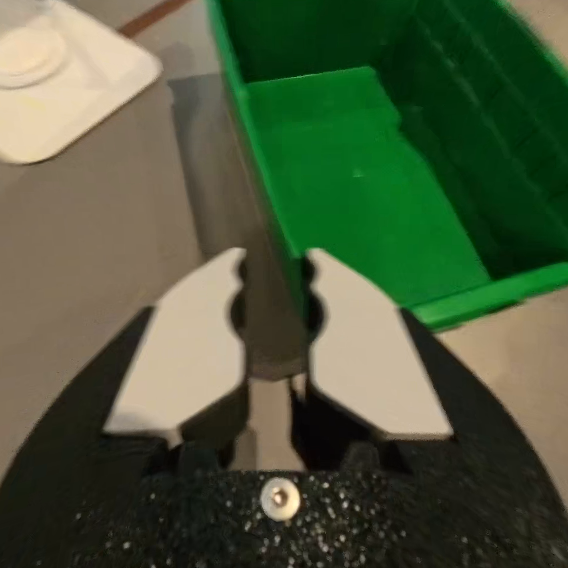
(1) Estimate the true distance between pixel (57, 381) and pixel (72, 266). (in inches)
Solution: About 3.2 inches apart.
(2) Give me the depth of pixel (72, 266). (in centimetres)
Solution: I'd estimate 23.7 centimetres.
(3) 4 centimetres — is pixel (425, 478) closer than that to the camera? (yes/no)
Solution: No
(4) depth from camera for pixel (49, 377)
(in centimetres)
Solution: 20.9 centimetres or so.
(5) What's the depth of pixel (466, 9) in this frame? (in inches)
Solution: Depth: 10.1 inches.
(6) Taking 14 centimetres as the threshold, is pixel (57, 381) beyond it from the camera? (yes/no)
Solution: Yes
